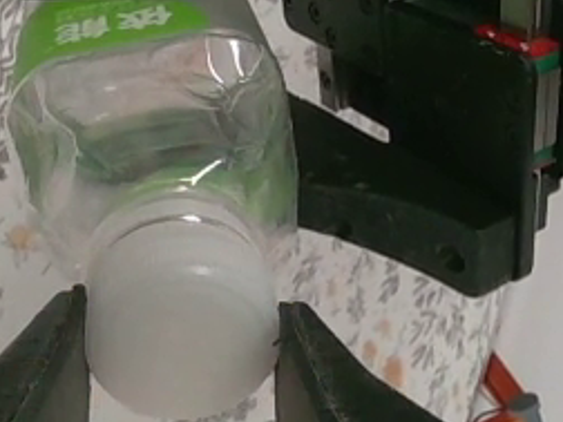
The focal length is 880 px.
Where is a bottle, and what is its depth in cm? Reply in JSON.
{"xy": [150, 117], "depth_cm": 17.4}
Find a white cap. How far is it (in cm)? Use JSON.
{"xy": [179, 289], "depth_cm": 13.9}
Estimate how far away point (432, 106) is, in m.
0.219
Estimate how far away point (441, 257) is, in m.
0.215
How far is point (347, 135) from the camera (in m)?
0.246
